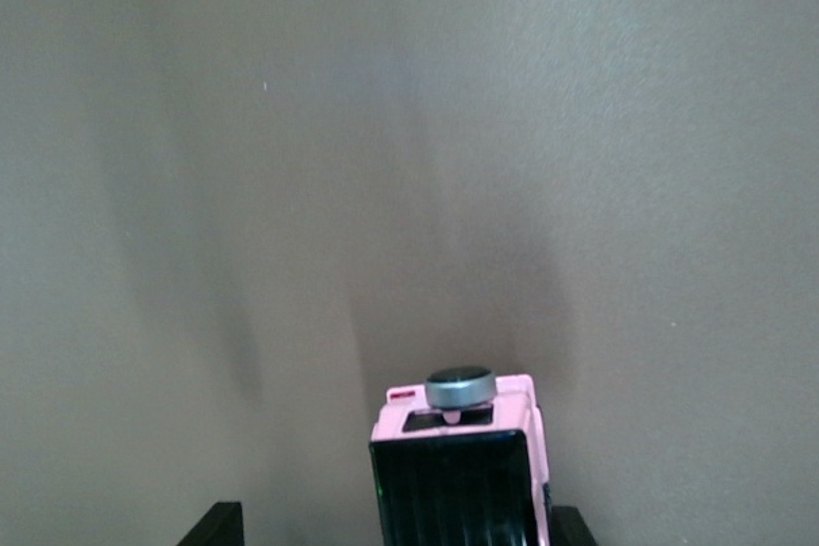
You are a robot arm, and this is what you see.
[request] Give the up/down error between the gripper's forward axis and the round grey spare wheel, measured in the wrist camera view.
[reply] About 4.5 cm up.
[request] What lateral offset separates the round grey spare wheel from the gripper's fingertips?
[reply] Roughly 1.7 cm to the right for the round grey spare wheel.
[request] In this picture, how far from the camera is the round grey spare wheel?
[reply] Its depth is about 14.5 cm.
